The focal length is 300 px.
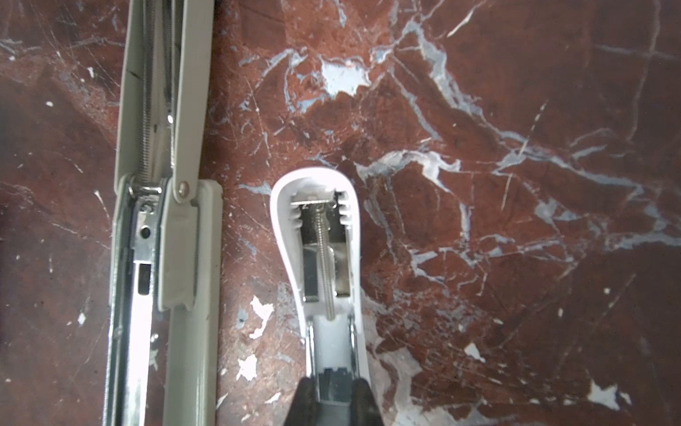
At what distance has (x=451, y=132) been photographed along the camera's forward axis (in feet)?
0.41

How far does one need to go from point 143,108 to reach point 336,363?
11.5cm

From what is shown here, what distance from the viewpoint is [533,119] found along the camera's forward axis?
0.406ft

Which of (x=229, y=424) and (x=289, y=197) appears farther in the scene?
(x=229, y=424)

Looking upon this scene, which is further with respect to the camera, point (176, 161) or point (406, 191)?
point (406, 191)

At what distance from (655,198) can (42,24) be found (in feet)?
0.92

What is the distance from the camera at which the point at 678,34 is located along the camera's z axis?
0.12m

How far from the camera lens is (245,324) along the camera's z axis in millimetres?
129

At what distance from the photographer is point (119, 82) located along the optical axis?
5.44 inches

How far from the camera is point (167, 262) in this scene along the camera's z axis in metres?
0.10

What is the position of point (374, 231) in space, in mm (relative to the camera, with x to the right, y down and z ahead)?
(14, 7, 126)

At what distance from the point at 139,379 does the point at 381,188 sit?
113mm

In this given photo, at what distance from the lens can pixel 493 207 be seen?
0.405 ft

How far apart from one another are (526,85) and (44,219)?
0.733 feet

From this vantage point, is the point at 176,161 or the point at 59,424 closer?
the point at 176,161

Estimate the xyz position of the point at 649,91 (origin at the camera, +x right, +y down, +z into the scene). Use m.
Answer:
(0.118, -0.044, 0.121)

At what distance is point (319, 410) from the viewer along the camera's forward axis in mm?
96

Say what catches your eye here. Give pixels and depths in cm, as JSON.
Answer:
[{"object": "small white stapler", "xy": [315, 228], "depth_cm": 10.1}]
